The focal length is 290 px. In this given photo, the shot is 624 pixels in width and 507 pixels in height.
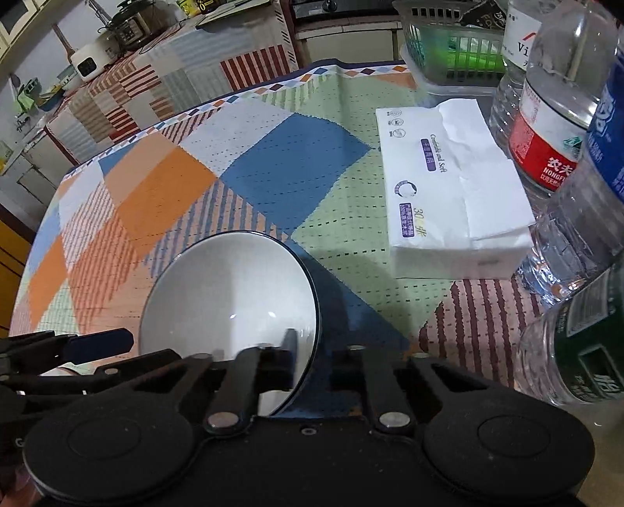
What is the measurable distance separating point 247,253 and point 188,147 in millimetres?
258

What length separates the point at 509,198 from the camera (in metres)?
0.136

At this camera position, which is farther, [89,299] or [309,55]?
[309,55]

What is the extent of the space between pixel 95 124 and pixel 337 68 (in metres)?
1.362

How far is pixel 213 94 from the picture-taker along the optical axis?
1004 millimetres

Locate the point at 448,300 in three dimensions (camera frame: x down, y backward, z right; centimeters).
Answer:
(2.0, -18.1, 9.6)

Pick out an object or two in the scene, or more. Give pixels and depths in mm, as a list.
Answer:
- plastic basket [452,51]: 171 mm
- white tissue pack [452,195]: 155 mm

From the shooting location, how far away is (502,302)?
6.67 inches

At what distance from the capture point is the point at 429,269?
178mm

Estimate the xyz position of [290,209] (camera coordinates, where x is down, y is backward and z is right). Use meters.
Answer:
(-0.053, -0.246, -0.015)

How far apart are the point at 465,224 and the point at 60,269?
493mm

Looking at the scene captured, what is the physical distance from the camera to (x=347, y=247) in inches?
8.53

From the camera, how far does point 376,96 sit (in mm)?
291

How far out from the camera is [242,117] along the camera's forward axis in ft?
1.093

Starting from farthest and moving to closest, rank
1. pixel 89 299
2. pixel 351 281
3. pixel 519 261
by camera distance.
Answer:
pixel 89 299
pixel 351 281
pixel 519 261

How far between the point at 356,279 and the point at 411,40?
0.823ft

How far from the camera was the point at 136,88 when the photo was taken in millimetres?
897

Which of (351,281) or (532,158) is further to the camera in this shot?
(351,281)
